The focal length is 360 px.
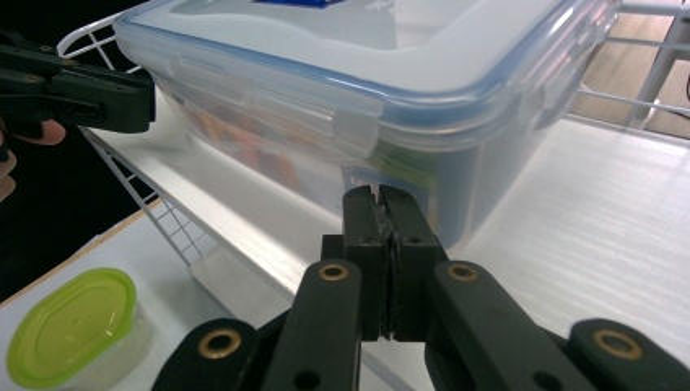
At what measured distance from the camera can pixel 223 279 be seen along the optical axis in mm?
363

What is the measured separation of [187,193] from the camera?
0.173 meters

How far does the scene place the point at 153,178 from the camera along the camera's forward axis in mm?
184

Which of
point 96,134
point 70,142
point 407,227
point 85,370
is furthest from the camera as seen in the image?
point 70,142

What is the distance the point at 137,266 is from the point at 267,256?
37.0 centimetres

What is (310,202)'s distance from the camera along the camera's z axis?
0.541ft

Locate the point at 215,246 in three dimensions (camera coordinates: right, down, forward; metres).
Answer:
(-0.145, 0.058, 0.398)

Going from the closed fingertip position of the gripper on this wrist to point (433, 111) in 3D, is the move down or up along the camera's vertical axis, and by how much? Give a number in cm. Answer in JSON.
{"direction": "up", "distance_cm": 2.5}

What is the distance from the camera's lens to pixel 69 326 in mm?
303

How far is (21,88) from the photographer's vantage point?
0.169 m

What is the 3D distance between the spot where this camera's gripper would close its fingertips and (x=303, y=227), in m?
0.046

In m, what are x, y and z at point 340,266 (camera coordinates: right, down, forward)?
(-0.001, 0.014, 0.072)

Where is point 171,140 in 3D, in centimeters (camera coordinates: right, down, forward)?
(-10.6, -3.3, 21.7)

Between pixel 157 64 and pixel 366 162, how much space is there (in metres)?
0.127

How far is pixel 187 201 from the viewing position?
168 mm

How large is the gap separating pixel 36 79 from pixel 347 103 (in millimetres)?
182

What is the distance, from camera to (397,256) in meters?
0.077

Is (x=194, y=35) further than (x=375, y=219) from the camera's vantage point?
Yes

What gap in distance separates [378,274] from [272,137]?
88mm

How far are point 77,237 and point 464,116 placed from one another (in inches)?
54.20

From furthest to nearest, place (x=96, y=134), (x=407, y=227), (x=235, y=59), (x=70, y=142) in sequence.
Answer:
(x=70, y=142)
(x=96, y=134)
(x=235, y=59)
(x=407, y=227)

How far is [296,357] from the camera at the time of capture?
0.048 m

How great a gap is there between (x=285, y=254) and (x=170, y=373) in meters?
0.080

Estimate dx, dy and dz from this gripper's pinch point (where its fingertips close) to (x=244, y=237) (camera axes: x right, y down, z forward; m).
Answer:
(-0.048, 0.010, 0.029)

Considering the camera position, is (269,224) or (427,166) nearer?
(427,166)

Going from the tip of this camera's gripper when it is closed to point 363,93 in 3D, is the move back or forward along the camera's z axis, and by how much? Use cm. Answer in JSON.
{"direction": "back", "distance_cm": 2.7}

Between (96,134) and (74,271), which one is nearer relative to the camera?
(96,134)
